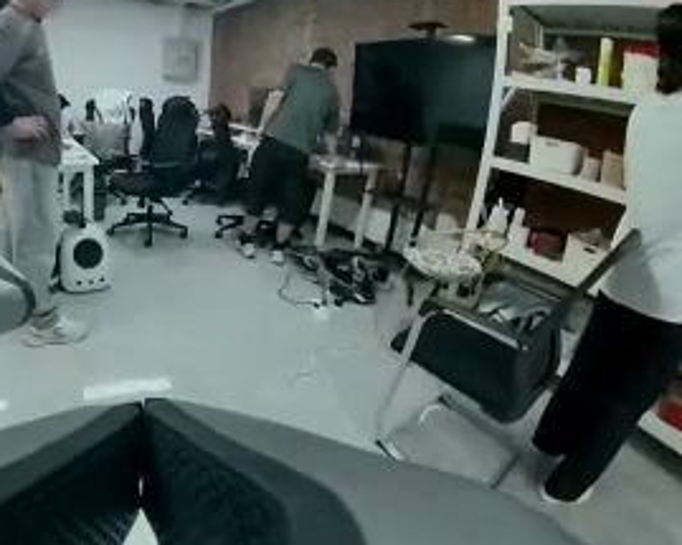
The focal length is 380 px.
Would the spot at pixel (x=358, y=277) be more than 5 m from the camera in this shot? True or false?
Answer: False.
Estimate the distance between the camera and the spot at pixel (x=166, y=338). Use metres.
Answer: 1.70
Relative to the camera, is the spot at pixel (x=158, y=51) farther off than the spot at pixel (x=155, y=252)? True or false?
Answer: True.
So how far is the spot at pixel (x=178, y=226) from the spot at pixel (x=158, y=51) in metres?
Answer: 2.94
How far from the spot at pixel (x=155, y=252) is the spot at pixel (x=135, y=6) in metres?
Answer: 3.62
